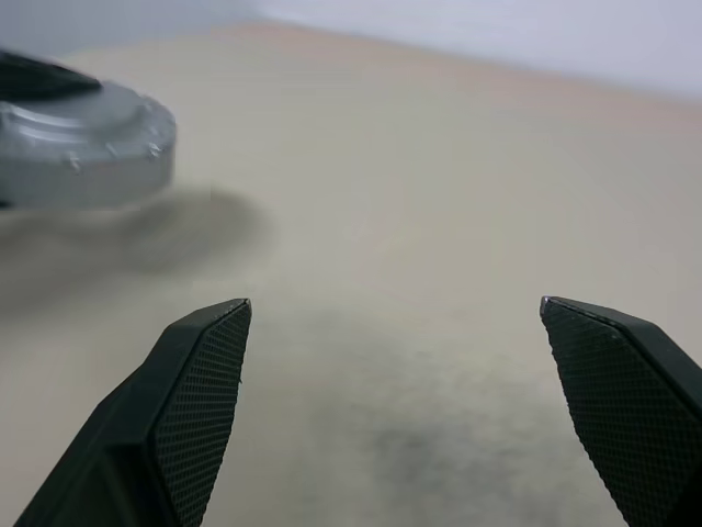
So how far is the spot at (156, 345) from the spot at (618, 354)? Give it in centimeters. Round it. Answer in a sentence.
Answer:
The direct distance between the spot at (156, 345) and the spot at (618, 354) works out to 8 cm.
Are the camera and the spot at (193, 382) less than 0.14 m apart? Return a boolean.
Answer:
true
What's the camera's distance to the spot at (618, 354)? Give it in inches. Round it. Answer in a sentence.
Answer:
The z-distance from the camera to the spot at (618, 354) is 3 in.
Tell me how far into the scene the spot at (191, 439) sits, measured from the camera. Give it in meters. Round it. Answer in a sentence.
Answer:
The range from the camera to the spot at (191, 439) is 0.07 m.
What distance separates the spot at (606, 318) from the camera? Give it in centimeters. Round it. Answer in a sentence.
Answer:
From the lens, the spot at (606, 318) is about 8 cm away.
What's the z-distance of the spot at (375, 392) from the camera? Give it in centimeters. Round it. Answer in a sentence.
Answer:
Looking through the camera, the spot at (375, 392) is about 18 cm away.
